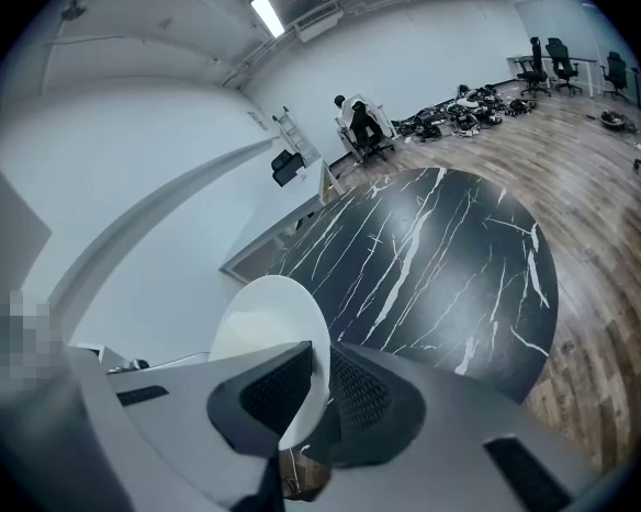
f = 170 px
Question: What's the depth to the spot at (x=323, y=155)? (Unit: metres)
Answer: Approximately 3.7 m.

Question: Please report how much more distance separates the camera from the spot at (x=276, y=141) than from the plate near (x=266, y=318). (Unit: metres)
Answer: About 3.1 m further away.

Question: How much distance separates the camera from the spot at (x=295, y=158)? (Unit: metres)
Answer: It's 2.0 m away.

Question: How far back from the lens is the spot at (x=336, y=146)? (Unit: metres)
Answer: Looks like 3.6 m.

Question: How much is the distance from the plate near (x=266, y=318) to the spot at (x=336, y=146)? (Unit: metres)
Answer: About 4.4 m, straight-line.

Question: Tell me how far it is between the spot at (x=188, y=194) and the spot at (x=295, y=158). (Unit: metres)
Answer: That's roughly 1.4 m.

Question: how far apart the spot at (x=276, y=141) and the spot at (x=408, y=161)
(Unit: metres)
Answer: Somewhere around 2.9 m.

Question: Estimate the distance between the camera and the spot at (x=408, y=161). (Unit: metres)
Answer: Roughly 1.9 m.

